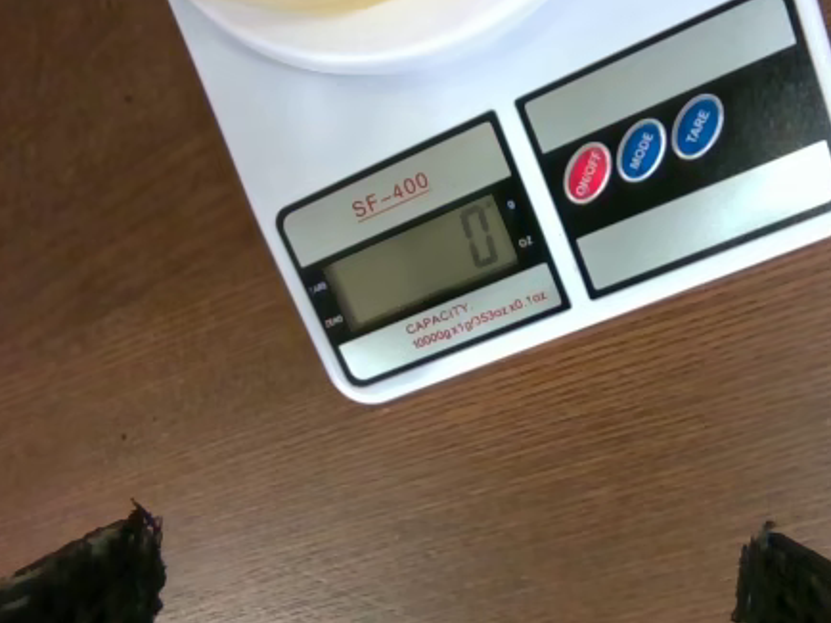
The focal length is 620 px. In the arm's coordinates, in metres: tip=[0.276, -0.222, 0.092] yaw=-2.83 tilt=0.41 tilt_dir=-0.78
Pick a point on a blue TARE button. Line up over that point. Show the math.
Blue TARE button: at (699, 119)
Going straight down, the gripper lands at: (520, 420)
Offset right in the picture ~ 0.046 m
Offset up in the picture ~ 0.083 m
Picture right, in the arm's axes = (cos(yaw), sin(yaw)) = (cos(-2.83), sin(-2.83)) = (-0.952, -0.307)
Picture up, in the arm's axes = (-sin(yaw), cos(yaw)) = (0.307, -0.952)
Move = offset right * picture right + offset up * picture up = 0.046 * (-0.952, -0.307) + 0.083 * (0.307, -0.952) = (-0.018, -0.093) m
Target = tip + move = (0.276, -0.222) + (-0.018, -0.093) = (0.258, -0.315) m
Length of the move = sqrt((-0.018)**2 + (-0.093)**2) = 0.095 m
Lined up to begin with (within 0.02 m)? 0.095 >= 0.02, so no
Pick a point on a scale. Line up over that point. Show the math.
Scale: at (517, 173)
Going straight down, the gripper lands at: (520, 420)
Offset right in the picture ~ 0.001 m
Offset up in the picture ~ 0.071 m
Picture right, in the arm's axes = (cos(yaw), sin(yaw)) = (cos(-2.83), sin(-2.83)) = (-0.952, -0.307)
Picture up, in the arm's axes = (-sin(yaw), cos(yaw)) = (0.307, -0.952)
Move = offset right * picture right + offset up * picture up = 0.001 * (-0.952, -0.307) + 0.071 * (0.307, -0.952) = (0.021, -0.068) m
Target = tip + move = (0.276, -0.222) + (0.021, -0.068) = (0.297, -0.290) m
Length of the move = sqrt(0.021**2 + (-0.068)**2) = 0.071 m
Lined up to begin with (within 0.02 m)? 0.071 >= 0.02, so no
